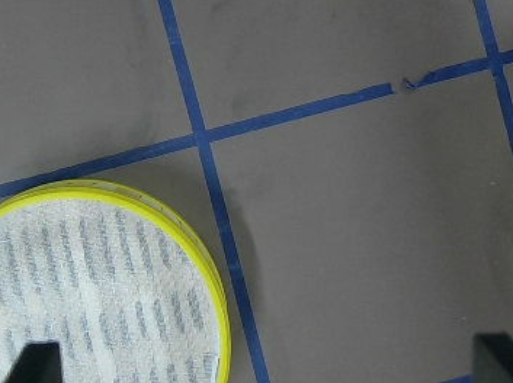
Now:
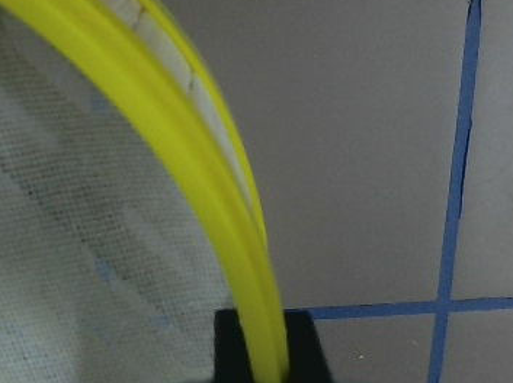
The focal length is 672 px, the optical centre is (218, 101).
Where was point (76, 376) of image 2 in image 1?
out of view
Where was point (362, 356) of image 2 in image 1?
out of view
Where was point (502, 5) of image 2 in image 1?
out of view
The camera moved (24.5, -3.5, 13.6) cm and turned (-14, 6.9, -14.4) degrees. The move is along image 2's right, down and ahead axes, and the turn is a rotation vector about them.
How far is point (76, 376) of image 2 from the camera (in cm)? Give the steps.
In image 1: out of view, so can't triangulate
Depth by eye ≈ 17.0 cm
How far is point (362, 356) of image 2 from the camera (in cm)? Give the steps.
In image 1: out of view, so can't triangulate
Depth by eye ≈ 48.5 cm
